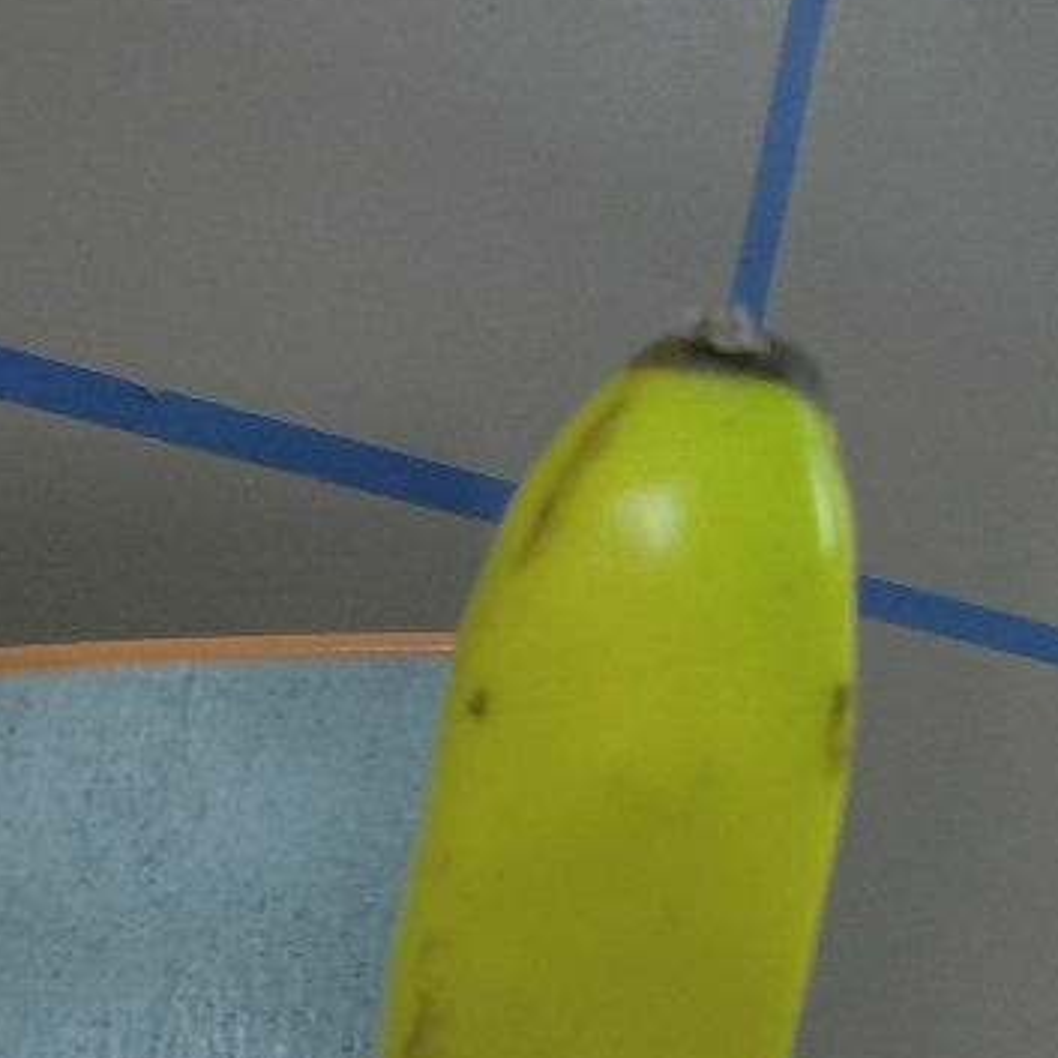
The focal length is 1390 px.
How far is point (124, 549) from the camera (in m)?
0.279
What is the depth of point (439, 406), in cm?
30.5
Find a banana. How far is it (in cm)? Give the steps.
Location: (636, 795)
Edges: (437, 760), (833, 843)
Size in the image = sqrt((833 - 437)**2 + (843 - 760)**2) = 405 px
Actual size ~ 3.8 cm
Depth = focal length * actual size / size in the image = 1390 * 3.8 / 405 = 13.0 cm
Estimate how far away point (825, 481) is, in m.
0.144
